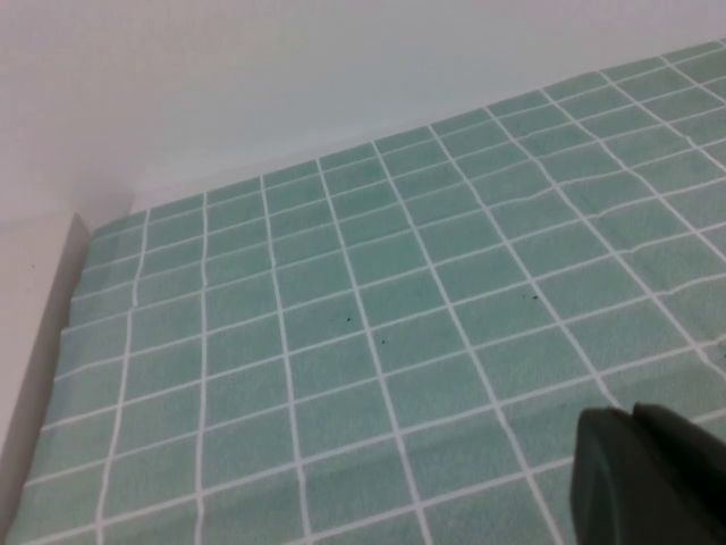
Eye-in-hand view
Q1. Looking at this photo, would you say the point at x=315, y=492 is nearer to the camera than the point at x=408, y=190? Yes or no?
A1. Yes.

Q2. what is distance of the point at x=34, y=342 to the camera
(Unit: centimeters) Just the number.
A2. 40.7

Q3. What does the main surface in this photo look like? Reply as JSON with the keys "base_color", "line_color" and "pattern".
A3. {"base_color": "green", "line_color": "white", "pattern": "grid"}

Q4. Can you see whether the point at x=515, y=354 or the point at x=56, y=22 is farther from the camera?
A4. point at x=56, y=22

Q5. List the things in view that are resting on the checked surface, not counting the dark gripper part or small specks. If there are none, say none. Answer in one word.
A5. None

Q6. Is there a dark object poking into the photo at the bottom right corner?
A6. Yes, there is.

